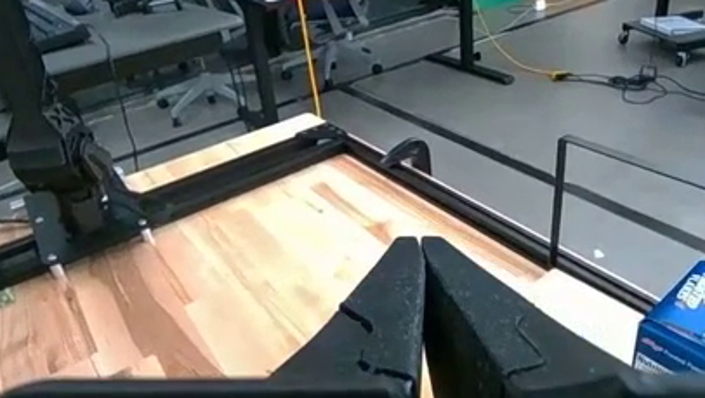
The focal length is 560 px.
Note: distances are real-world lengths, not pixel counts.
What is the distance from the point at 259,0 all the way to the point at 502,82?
5.772 feet

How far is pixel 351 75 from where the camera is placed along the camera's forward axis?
4.014 m

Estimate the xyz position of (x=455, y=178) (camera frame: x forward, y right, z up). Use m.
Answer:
(2.656, 0.491, 0.101)

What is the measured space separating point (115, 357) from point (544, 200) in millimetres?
2118

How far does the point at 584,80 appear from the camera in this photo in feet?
11.513

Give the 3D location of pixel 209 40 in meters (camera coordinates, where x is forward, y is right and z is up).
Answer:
(1.148, -0.293, 0.325)

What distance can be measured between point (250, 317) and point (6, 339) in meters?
0.258

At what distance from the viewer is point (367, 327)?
0.229 ft

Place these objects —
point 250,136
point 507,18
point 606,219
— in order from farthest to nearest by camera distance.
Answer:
point 507,18 → point 606,219 → point 250,136

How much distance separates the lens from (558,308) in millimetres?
482

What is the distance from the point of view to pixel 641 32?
12.667ft

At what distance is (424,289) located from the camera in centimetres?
8.3

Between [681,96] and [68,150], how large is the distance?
3.373m

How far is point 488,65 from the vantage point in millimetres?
3940

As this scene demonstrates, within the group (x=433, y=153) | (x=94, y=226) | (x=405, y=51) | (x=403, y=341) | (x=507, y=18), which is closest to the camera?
(x=403, y=341)

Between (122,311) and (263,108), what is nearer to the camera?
(122,311)

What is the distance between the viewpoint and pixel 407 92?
3.665m

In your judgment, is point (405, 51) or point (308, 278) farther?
point (405, 51)

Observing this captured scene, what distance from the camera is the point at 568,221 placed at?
225.7 centimetres

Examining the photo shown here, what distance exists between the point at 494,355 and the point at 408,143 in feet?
2.473

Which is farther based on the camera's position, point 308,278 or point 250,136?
point 250,136

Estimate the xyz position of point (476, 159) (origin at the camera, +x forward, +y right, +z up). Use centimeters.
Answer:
(278.4, 61.9, 20.1)

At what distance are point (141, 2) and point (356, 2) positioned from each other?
2.607 metres
